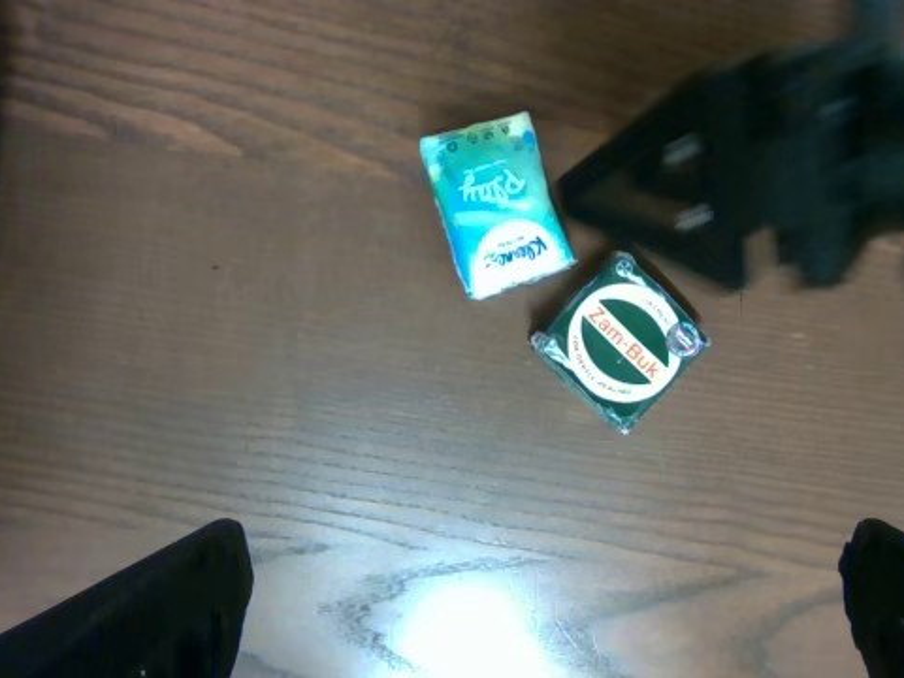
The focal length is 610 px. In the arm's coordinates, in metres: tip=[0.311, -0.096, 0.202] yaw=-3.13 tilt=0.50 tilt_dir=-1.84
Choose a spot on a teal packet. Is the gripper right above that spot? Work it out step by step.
Teal packet: at (483, 159)
Going straight down, the gripper lands at: (478, 416)
Gap right in the picture ≈ -0.001 m
Gap up in the picture ≈ 0.119 m
Picture right, in the arm's axes = (cos(yaw), sin(yaw)) = (cos(-3.13), sin(-3.13)) = (-1.000, -0.012)
Picture up, in the arm's axes = (-sin(yaw), cos(yaw)) = (0.012, -1.000)
Move = gap right * picture right + gap up * picture up = -0.001 * (-1.000, -0.012) + 0.119 * (0.012, -1.000) = (0.002, -0.119) m
Target = tip + move = (0.311, -0.096) + (0.002, -0.119) = (0.313, -0.215) m
Length of the move = sqrt(0.002^2 + (-0.119)^2) = 0.119 m
Lined up (within 0.02 m)? 0.119 >= 0.02, so no
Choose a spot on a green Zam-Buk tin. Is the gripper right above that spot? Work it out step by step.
Green Zam-Buk tin: at (624, 339)
Going straight down, the gripper lands at: (478, 416)
Gap right in the picture ≈ 0.067 m
Gap up in the picture ≈ 0.038 m
Picture right, in the arm's axes = (cos(yaw), sin(yaw)) = (cos(-3.13), sin(-3.13)) = (-1.000, -0.012)
Picture up, in the arm's axes = (-sin(yaw), cos(yaw)) = (0.012, -1.000)
Move = gap right * picture right + gap up * picture up = 0.067 * (-1.000, -0.012) + 0.038 * (0.012, -1.000) = (-0.067, -0.039) m
Target = tip + move = (0.311, -0.096) + (-0.067, -0.039) = (0.244, -0.135) m
Length of the move = sqrt((-0.067)^2 + (-0.039)^2) = 0.078 m
Lined up (within 0.02 m)? 0.078 >= 0.02, so no
